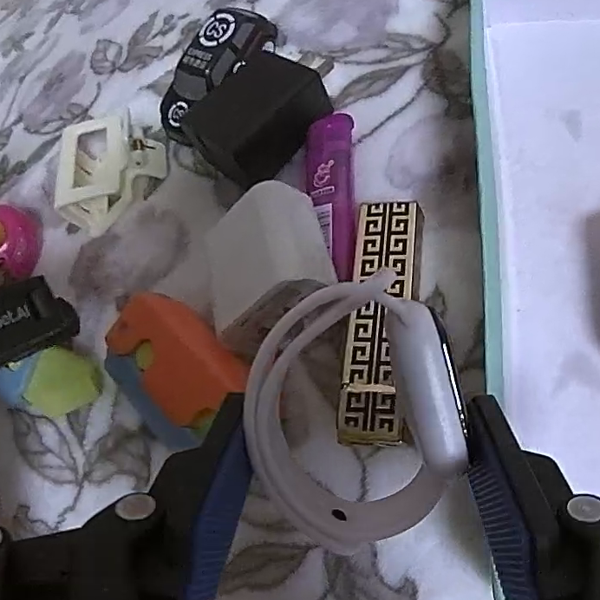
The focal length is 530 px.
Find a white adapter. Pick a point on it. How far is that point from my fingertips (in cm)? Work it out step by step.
Where the fingertips would meet: pixel (359, 410), depth ≈ 12.9 cm
White adapter: pixel (269, 252), depth ≈ 16.1 cm
Forward = object depth - fingertip depth = 16.1 - 12.9 = 3.2 cm
Right of the fingertips ≈ -2.7 cm
Down from the fingertips ≈ -4.0 cm
Distance = √(forward² + right² + down²) = √(3.2² + (-2.7)² + (-4.0)²) = 5.8 cm
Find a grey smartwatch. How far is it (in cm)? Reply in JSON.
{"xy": [430, 390], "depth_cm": 11.4}
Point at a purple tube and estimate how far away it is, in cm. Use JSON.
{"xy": [333, 185], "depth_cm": 19.7}
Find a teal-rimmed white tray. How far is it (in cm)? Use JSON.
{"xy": [492, 192], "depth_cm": 16.2}
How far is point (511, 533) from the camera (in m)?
0.08
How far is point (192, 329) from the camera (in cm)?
17.6
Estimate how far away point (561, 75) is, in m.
0.20
